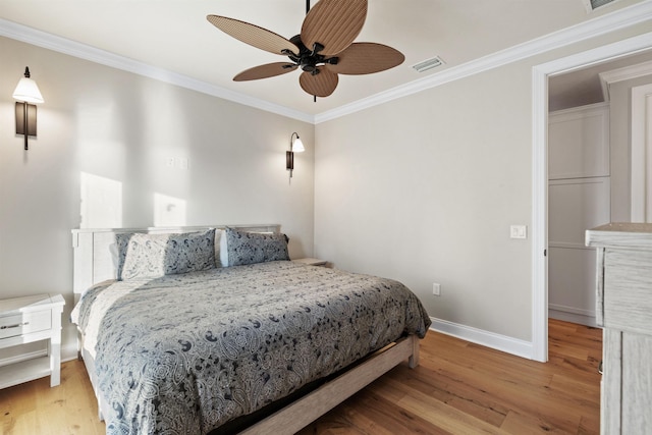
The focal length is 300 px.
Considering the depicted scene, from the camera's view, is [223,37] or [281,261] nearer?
[223,37]

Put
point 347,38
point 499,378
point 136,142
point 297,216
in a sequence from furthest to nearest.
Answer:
point 297,216 → point 136,142 → point 499,378 → point 347,38

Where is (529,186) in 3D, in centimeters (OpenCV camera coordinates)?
(171, -26, 254)

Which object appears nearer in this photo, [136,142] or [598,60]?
[598,60]

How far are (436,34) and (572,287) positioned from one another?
3.15m

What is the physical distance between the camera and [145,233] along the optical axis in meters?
2.85

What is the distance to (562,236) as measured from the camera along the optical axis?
3.54 m

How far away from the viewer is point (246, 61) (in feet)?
9.20

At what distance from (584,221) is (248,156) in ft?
12.9

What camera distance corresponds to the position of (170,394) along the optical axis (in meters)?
1.12

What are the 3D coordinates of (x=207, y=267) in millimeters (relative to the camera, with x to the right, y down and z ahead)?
(-1092, 459, 2785)

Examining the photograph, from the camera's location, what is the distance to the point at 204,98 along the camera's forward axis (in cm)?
329

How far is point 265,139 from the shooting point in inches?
152

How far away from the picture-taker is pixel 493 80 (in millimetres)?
2744

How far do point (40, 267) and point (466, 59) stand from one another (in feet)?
13.1

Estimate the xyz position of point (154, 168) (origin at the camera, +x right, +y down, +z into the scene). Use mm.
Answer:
(-1681, -479, 2963)

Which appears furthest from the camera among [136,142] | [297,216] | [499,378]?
[297,216]

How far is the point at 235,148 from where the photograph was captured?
3.57 meters

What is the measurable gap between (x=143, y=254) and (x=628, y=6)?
3.98m

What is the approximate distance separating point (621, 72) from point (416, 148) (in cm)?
198

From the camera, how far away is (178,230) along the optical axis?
10.1ft

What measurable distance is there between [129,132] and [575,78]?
430cm

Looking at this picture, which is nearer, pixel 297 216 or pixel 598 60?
pixel 598 60
